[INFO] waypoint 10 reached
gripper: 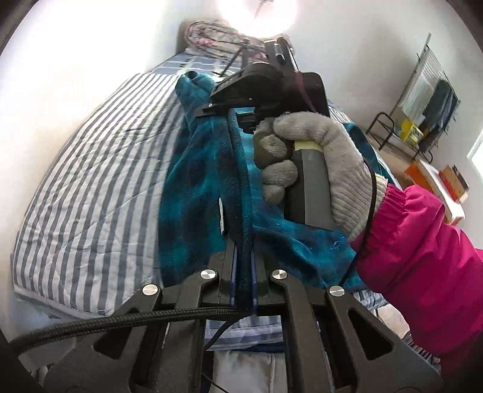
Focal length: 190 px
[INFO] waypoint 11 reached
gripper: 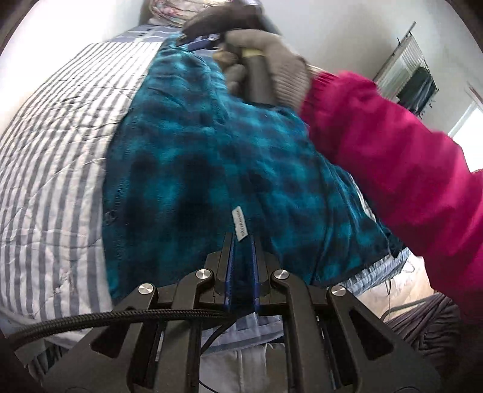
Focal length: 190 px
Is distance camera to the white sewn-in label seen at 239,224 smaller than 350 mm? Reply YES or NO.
YES
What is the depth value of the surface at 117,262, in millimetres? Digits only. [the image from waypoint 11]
116
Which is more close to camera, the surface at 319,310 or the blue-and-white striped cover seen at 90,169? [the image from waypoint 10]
surface at 319,310
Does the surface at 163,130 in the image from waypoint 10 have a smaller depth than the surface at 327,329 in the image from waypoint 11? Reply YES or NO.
NO
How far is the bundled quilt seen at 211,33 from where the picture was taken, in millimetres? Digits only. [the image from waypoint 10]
839
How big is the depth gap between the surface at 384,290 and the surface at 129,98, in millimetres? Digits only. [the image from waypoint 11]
433
